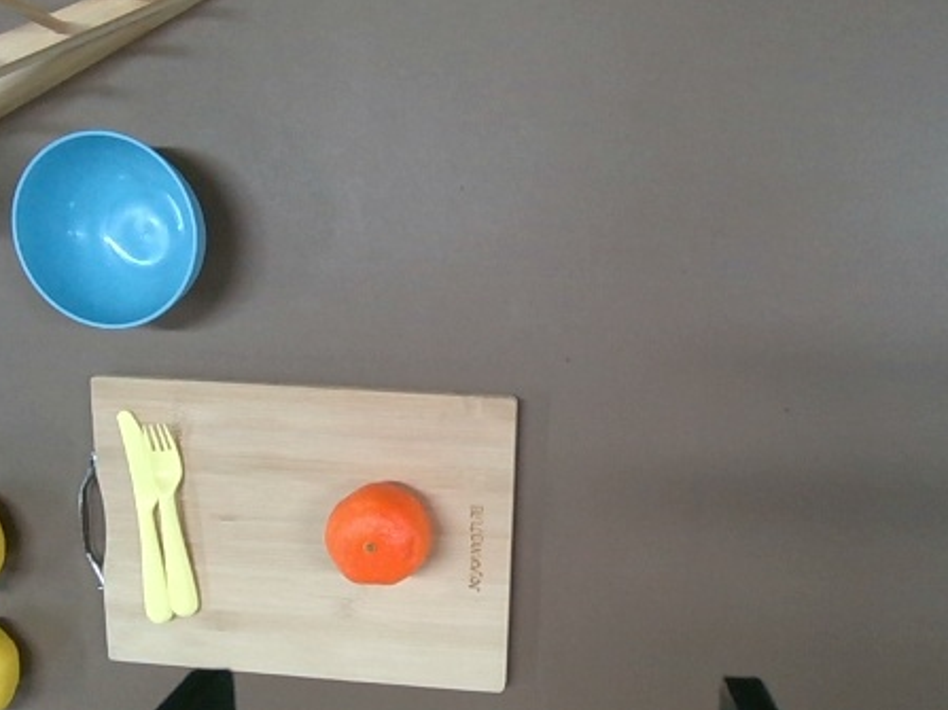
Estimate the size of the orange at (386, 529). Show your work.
Actual size: about 7.4 cm
Endpoints: (335, 564), (424, 505)
Size in pixels = sqrt((424 - 335)^2 + (564 - 505)^2) = 107 px
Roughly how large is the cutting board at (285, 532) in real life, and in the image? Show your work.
Actual size: about 32.4 cm
Endpoints: (104, 524), (510, 544)
Size in pixels = sqrt((510 - 104)^2 + (544 - 524)^2) = 406 px
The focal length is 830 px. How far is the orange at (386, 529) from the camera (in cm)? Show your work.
Depth = focal length * actual size / size in pixels = 830 * 7.4 / 107 = 57.4 cm
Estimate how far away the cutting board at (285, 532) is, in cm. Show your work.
Depth = focal length * actual size / size in pixels = 830 * 32.4 / 406 = 66.2 cm
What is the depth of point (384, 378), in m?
0.623
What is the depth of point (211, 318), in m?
0.623
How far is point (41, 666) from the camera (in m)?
0.688
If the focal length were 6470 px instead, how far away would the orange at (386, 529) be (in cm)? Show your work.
Depth = focal length * actual size / size in pixels = 6470 * 7.4 / 107 = 447.5 cm
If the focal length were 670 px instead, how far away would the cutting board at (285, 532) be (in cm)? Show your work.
Depth = focal length * actual size / size in pixels = 670 * 32.4 / 406 = 53.5 cm
